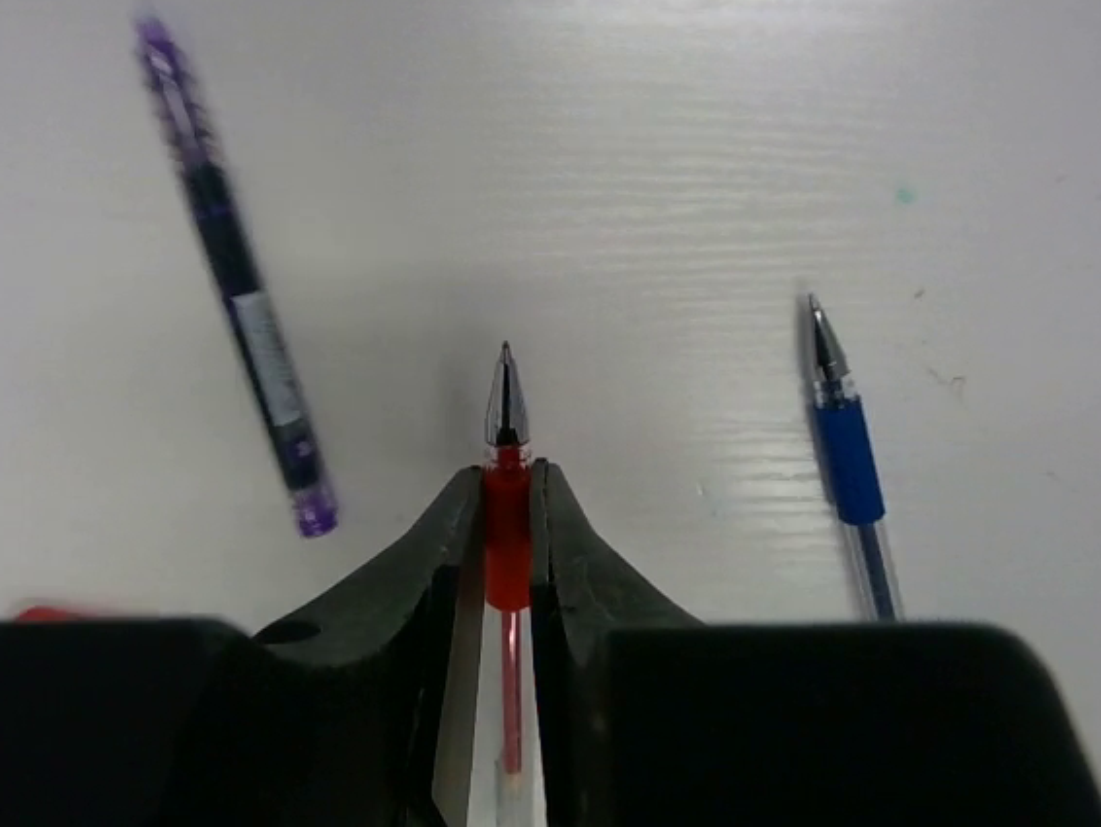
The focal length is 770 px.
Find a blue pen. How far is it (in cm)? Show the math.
Location: (837, 403)
Edges: (825, 463), (873, 452)
Apparent span = √((873 − 825)² + (463 − 452)²) = 49 px
Real span ≈ 1.0 cm
Depth = focal length × real span / apparent span = 770 × 1.0 / 49 = 15.7 cm
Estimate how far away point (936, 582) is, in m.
0.189
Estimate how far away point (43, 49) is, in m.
0.157
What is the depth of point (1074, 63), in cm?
15.5
